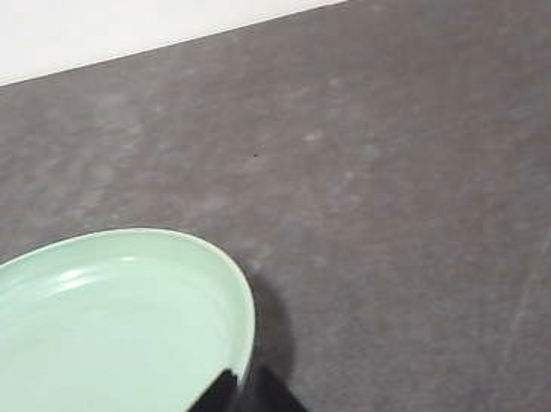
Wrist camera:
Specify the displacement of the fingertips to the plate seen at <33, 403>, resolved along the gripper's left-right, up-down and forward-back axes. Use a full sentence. In the tool frame, the plate seen at <33, 403> is offset from the fingertips by 9.6 cm to the left, 11.7 cm down and 15.9 cm forward.
